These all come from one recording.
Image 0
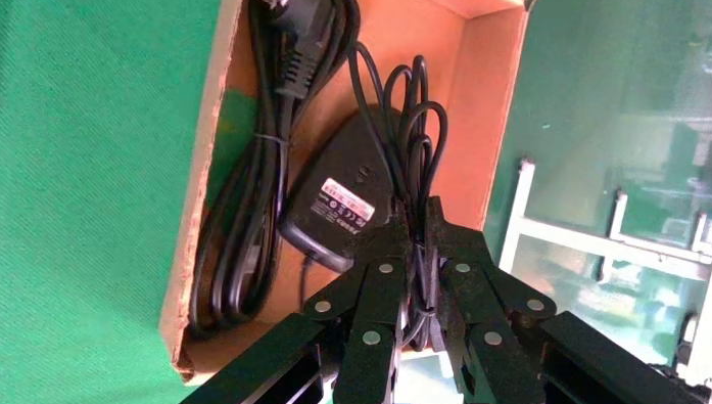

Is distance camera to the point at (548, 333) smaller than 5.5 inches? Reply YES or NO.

YES

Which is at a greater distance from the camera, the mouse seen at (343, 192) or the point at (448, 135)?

point at (448, 135)

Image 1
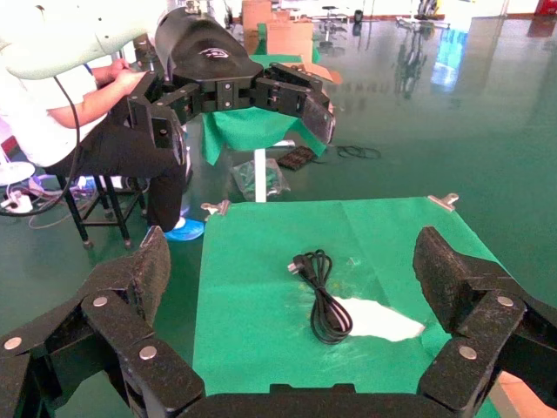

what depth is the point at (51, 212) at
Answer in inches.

82.4

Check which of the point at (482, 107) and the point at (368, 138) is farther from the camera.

point at (482, 107)

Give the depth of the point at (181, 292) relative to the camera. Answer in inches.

64.1

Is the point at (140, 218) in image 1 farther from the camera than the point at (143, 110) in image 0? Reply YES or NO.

YES

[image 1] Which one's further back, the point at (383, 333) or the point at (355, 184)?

point at (355, 184)

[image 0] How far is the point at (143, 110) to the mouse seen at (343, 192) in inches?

4.5

